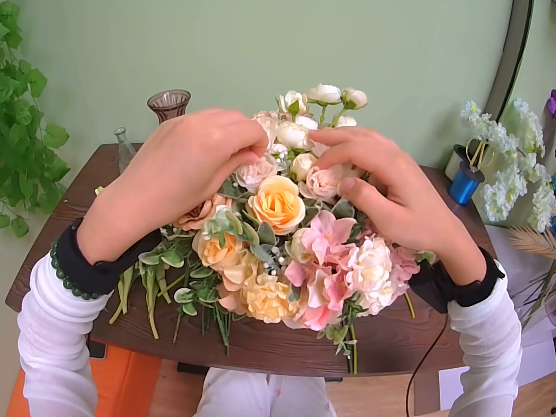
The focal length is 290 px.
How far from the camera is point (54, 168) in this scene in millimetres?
656

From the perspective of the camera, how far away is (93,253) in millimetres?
171

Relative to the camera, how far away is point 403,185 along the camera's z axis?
7.92 inches

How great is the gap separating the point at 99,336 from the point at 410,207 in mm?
520

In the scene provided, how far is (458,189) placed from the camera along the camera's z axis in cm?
71.6

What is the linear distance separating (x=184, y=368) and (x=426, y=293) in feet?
3.532

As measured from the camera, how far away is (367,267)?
196mm

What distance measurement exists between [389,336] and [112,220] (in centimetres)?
48.4

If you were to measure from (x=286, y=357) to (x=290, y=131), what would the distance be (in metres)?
0.355

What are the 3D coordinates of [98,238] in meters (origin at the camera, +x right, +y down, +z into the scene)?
(-0.122, 0.020, 0.170)

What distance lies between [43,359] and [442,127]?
99.3 cm

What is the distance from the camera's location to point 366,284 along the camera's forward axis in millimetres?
199

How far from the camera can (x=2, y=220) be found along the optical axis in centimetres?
51.1

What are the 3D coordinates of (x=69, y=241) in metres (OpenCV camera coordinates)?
(-0.151, 0.023, 0.169)

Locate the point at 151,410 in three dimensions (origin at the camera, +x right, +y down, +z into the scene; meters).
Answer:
(-0.476, 0.811, 0.858)

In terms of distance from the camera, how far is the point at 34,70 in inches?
17.08

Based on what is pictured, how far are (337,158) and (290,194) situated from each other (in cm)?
4.8

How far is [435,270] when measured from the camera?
266 millimetres
